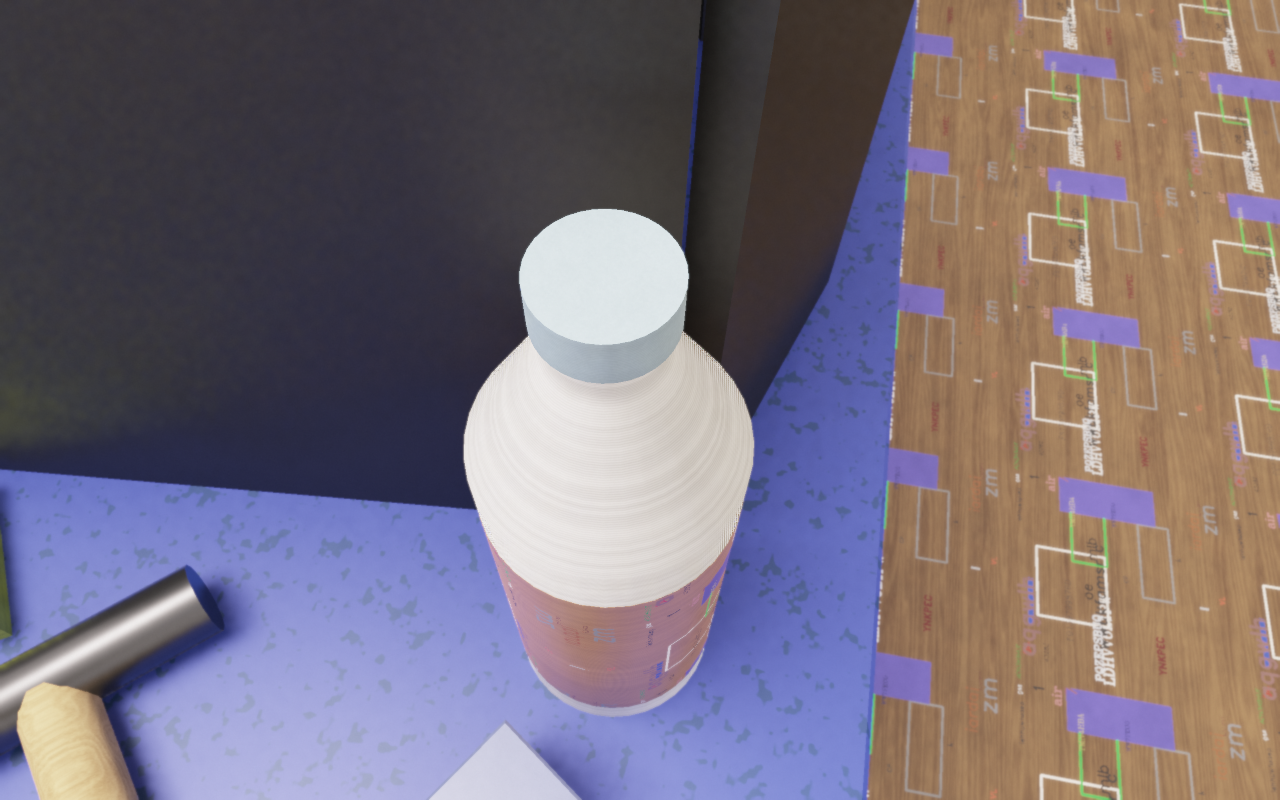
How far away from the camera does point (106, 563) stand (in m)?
0.361

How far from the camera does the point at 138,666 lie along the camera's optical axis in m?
0.325

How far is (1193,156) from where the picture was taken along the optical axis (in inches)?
59.06

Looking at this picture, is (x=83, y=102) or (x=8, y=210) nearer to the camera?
(x=83, y=102)

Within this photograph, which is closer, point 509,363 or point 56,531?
point 509,363

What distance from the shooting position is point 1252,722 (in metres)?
1.073

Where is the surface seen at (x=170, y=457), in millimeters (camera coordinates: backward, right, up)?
(-354, -174, -21)

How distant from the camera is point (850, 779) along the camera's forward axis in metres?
0.326

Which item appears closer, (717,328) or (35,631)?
(717,328)

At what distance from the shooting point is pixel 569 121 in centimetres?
19.2

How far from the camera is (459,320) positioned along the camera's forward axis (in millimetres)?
258

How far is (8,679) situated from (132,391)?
103mm

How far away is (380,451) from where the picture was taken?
33.4 cm

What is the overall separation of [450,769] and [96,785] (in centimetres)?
10.9

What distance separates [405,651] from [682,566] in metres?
0.170

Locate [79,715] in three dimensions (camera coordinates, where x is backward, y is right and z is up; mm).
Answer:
(-312, -183, -103)

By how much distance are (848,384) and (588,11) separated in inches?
10.32
